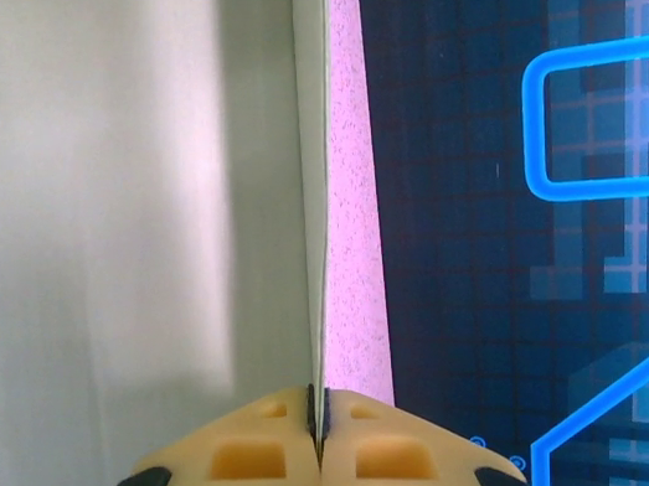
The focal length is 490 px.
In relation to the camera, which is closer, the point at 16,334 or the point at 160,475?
the point at 160,475

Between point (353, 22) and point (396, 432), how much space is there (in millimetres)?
432

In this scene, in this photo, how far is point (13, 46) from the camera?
5.12 inches

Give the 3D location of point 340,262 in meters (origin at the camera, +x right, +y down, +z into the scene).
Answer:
(0.013, 0.015, 0.383)

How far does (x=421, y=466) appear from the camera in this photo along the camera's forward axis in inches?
2.77

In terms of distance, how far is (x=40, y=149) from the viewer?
13.7cm

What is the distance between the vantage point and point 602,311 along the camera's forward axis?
458 mm

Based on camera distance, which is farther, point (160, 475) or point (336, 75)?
point (336, 75)

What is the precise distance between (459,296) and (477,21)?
0.859 feet

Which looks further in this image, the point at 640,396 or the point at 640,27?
the point at 640,396

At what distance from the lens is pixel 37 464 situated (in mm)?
134

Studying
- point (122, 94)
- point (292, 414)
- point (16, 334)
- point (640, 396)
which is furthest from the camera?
point (640, 396)

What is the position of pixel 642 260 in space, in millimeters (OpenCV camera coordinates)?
(284, 16, 438)

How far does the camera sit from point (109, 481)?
159mm

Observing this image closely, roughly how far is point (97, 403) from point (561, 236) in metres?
0.423

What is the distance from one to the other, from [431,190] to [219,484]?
0.445 meters

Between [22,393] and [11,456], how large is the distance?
16 mm

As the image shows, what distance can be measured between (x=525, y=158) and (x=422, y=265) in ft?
0.467

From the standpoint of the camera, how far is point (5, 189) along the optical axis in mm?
127

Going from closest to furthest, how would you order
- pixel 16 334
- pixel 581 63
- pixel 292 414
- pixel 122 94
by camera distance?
pixel 292 414 < pixel 16 334 < pixel 122 94 < pixel 581 63

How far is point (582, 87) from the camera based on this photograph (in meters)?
0.421

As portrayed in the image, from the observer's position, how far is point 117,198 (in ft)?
0.542

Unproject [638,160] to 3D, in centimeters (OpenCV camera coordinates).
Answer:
(27.1, -7.1, 42.1)
